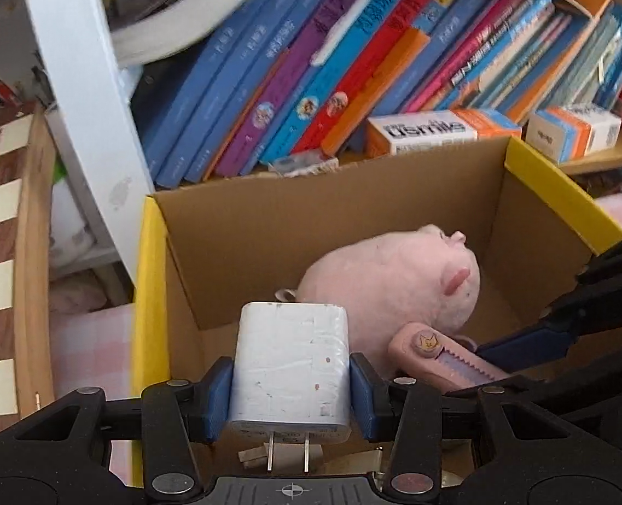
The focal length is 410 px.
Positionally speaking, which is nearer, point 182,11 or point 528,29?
point 182,11

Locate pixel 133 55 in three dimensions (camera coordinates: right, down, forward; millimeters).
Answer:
(-117, -133, 231)

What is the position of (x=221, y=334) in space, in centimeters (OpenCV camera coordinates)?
(-6.3, 5.8, 27.9)

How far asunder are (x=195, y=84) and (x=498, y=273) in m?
0.285

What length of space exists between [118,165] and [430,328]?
0.690ft

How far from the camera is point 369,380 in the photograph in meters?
0.114

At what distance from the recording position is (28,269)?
0.212 meters

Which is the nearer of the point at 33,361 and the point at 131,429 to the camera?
the point at 131,429

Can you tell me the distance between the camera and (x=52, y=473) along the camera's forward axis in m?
0.053

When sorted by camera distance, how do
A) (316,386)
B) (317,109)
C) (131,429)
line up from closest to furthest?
(131,429)
(316,386)
(317,109)

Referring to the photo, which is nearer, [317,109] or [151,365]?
[151,365]

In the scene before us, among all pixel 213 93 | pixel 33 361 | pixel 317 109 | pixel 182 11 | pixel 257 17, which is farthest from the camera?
pixel 317 109

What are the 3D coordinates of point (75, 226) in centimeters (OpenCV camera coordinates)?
(-21.8, -2.6, 33.4)

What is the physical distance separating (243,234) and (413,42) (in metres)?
0.223

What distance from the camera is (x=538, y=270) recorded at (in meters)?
0.244

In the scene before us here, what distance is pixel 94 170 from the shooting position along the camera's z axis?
0.233 meters

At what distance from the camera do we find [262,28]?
29.0cm

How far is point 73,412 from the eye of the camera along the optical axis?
0.262 feet

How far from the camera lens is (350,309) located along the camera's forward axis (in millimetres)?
212

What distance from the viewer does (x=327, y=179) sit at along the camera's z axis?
0.759ft

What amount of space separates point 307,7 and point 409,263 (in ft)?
0.736

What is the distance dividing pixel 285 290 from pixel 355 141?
0.561 feet

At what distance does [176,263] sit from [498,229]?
228mm
